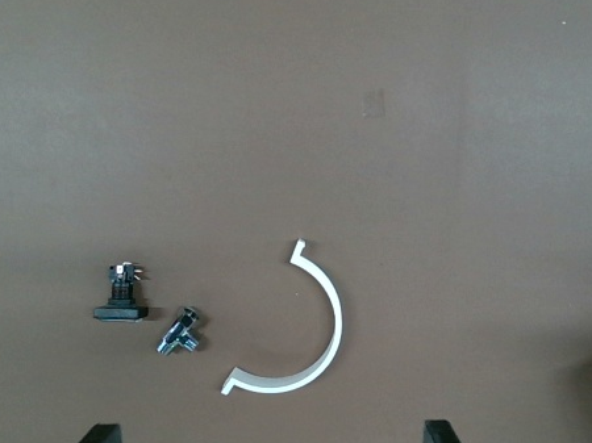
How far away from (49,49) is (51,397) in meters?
0.40

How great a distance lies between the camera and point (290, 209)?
565 mm

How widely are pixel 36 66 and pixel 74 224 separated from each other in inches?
6.92

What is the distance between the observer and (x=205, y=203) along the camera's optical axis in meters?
0.57

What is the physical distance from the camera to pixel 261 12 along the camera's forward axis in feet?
1.79

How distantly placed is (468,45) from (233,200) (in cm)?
30.1

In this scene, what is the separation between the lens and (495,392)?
1.877ft

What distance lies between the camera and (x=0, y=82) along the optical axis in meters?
0.57

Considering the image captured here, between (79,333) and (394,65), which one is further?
(79,333)

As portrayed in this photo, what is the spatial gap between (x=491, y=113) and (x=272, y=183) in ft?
0.81

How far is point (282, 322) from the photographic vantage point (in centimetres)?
57.8

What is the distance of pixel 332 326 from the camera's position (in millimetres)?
575

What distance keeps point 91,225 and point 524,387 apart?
1.727ft

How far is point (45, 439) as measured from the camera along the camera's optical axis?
23.95 inches

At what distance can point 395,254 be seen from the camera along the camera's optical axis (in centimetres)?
56.3

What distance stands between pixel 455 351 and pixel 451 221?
0.490 feet

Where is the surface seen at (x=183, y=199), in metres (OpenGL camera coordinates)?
(-0.124, 0.024, -0.570)

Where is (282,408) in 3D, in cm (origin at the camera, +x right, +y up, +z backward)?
(-1.6, -21.9, -58.8)

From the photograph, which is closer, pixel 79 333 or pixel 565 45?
pixel 565 45

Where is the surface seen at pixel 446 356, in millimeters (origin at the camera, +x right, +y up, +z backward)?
(172, -155, -571)
